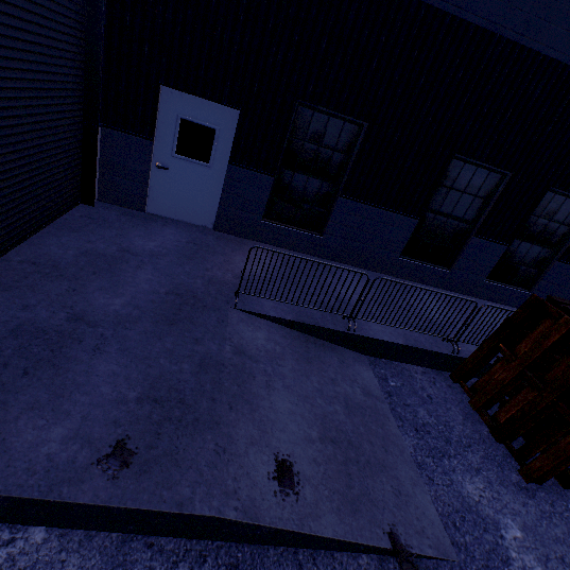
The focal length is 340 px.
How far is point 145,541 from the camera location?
2.59 metres

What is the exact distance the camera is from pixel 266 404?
3837 mm

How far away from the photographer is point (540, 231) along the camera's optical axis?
8.76m

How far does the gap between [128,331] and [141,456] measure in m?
1.66

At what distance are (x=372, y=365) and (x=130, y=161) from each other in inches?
240

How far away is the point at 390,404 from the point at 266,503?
2.73 meters

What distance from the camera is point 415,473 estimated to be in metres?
4.07

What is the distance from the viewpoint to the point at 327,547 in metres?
2.98

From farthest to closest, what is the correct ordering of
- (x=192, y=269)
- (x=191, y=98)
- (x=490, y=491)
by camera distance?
(x=191, y=98), (x=192, y=269), (x=490, y=491)

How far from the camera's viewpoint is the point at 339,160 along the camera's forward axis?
7.39 meters

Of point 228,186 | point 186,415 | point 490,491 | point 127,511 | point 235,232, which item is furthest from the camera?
point 235,232

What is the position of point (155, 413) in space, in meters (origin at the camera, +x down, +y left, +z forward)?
(1.24, 1.25, 3.17)

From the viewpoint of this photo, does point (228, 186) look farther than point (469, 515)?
Yes

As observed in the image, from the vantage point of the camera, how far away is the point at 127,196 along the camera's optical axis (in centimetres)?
709

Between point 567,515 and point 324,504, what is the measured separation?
340cm

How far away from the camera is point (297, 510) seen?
2959mm

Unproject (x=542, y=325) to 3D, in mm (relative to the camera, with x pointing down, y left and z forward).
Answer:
(617, -3888, 5388)

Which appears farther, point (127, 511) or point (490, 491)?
point (490, 491)

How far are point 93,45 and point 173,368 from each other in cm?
556

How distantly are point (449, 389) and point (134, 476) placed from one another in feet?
16.9

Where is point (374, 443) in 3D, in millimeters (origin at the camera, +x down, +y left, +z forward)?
(1929, -1071, 4171)

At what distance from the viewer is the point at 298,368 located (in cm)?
470

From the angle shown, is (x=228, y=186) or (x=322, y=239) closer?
(x=228, y=186)
